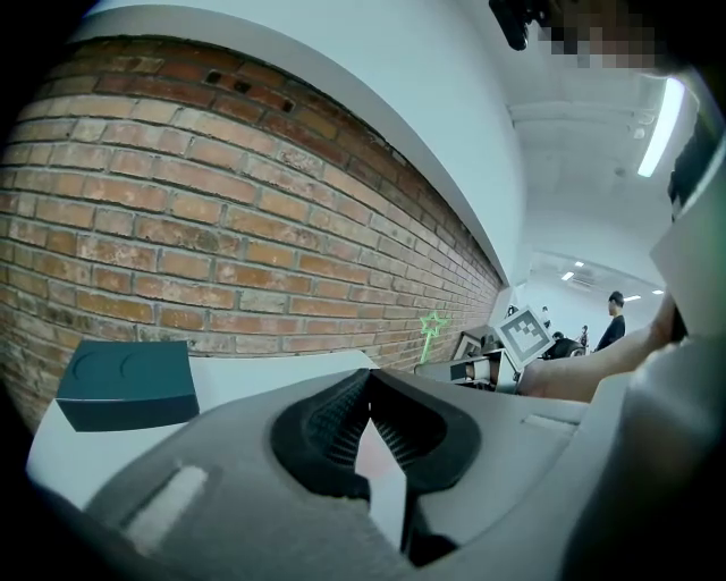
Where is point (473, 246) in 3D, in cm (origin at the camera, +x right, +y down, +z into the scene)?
(76.6, -29.1, 106.5)

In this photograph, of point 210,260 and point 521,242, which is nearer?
point 210,260

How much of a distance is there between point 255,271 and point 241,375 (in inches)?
9.74

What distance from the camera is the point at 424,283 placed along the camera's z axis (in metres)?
0.79

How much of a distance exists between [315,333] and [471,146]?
3.020ft

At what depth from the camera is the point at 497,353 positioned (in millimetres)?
180

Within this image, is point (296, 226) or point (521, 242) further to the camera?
point (521, 242)

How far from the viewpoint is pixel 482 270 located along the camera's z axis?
135.4 centimetres

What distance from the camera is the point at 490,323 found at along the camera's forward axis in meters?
2.28

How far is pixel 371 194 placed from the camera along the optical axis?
47.8 cm

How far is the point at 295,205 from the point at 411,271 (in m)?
0.51

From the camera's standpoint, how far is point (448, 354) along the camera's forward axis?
54.50 inches

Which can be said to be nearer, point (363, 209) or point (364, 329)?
point (363, 209)

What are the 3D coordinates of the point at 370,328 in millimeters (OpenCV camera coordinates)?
(23, 154, 642)

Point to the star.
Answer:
(431, 326)

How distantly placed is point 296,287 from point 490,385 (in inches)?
17.39

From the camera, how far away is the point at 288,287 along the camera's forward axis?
1.352 ft

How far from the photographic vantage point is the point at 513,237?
143.0cm
